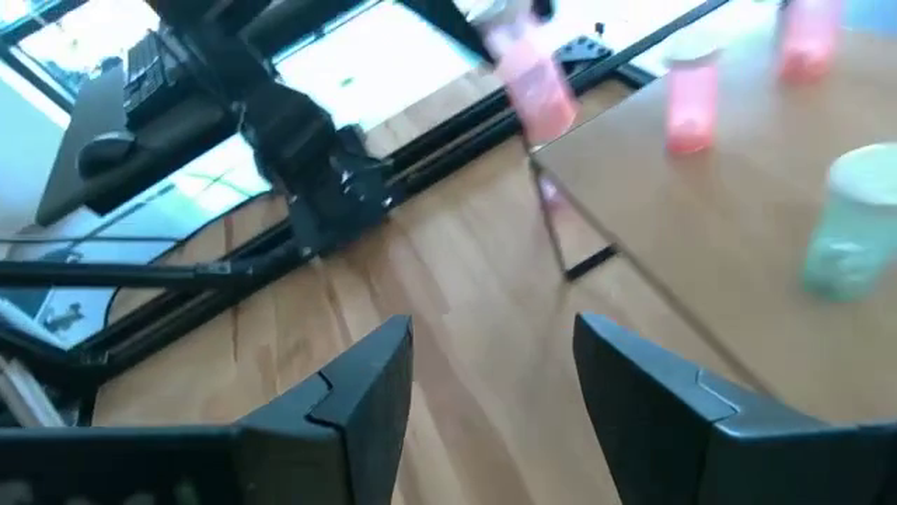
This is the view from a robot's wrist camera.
fingertip plane to the white cap at (864,169) (millimeters): 54
sideways offset of the pink bottle at (802,42) from fingertips (millimeters): right: 180
left or right the white cap at (864,169): right
gripper-frame up/down to the white cap at (864,169) (millimeters): up: 29
